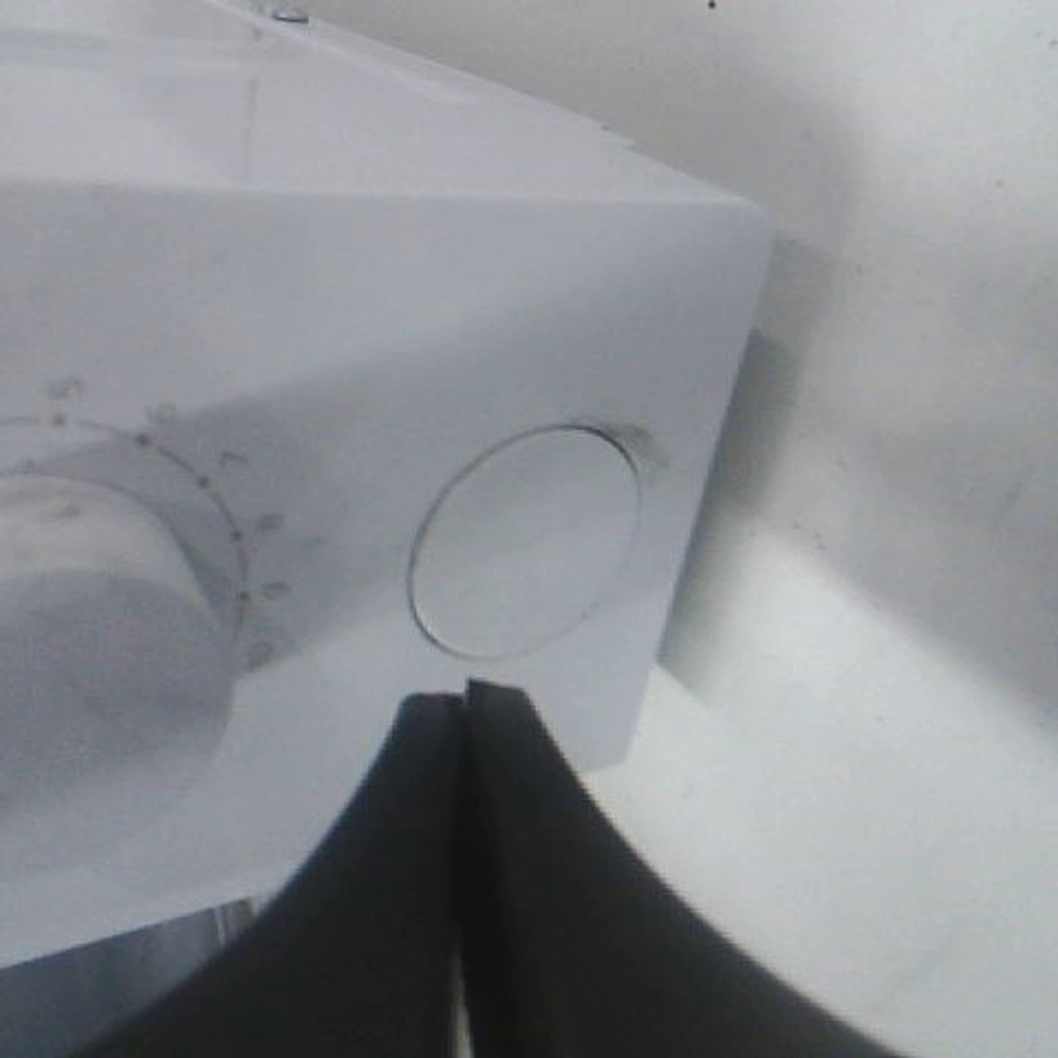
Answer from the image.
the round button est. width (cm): 3.7
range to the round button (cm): 14.6
